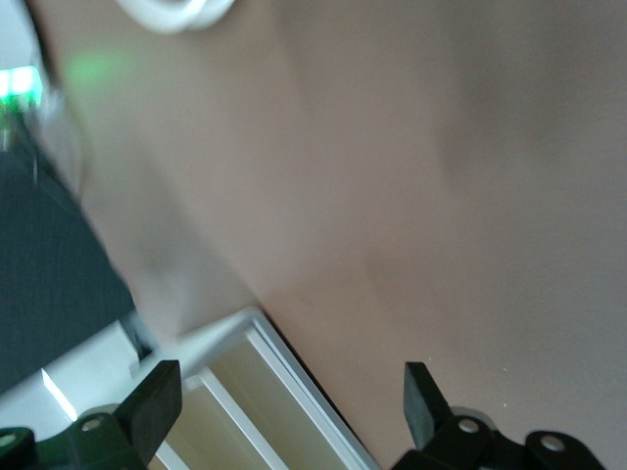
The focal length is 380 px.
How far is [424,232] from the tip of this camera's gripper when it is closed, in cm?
12.5

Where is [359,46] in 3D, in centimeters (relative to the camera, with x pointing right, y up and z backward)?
(2.3, 10.3, -20.2)

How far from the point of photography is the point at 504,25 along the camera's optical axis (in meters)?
0.158

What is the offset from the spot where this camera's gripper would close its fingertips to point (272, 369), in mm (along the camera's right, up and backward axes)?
(-37, -79, -246)

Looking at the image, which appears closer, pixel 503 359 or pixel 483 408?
pixel 503 359

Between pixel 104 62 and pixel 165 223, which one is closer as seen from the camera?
pixel 104 62

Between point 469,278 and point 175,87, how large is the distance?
0.902 feet

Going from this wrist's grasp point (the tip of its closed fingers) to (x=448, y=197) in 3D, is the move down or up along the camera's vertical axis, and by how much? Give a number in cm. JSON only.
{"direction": "up", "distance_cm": 8.6}

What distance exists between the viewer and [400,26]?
0.606 ft

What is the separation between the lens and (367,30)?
0.640 ft

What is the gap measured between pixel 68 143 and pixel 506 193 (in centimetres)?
57.6

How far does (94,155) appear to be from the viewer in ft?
1.623

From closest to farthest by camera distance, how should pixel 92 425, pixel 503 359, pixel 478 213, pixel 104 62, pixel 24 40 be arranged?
pixel 92 425
pixel 478 213
pixel 503 359
pixel 104 62
pixel 24 40

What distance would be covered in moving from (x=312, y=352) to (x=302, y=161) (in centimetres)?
22.0

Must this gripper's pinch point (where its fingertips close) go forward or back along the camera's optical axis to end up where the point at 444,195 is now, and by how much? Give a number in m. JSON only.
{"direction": "forward", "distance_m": 0.050}

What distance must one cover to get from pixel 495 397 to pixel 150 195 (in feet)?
1.336

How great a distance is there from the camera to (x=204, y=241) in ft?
1.384

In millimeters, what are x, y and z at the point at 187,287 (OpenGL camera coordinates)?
(-177, -66, -520)

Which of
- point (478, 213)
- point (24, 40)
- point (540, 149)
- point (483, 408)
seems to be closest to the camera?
point (540, 149)

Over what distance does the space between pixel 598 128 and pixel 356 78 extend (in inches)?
4.68

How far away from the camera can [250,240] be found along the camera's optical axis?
365mm

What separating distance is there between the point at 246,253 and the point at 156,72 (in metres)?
0.180

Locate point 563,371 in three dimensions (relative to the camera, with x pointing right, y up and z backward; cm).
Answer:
(14.6, -7.8, -22.3)

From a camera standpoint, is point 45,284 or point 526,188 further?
point 45,284

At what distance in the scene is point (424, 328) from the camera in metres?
0.277

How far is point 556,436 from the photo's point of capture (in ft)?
0.319

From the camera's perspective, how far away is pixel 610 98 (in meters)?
0.149
